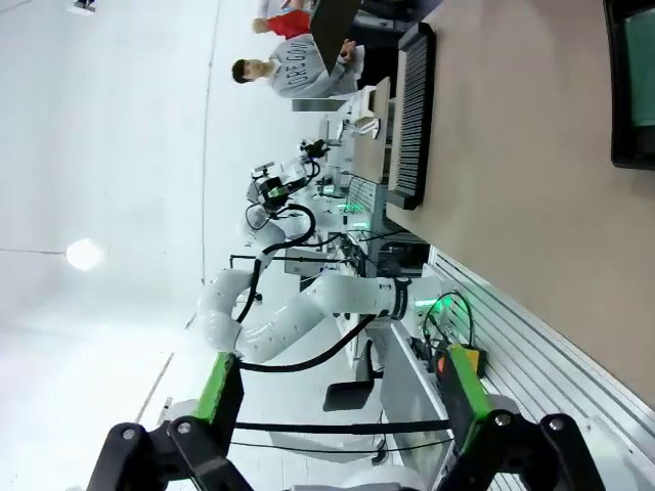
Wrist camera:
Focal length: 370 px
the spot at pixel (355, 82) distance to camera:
248 cm.
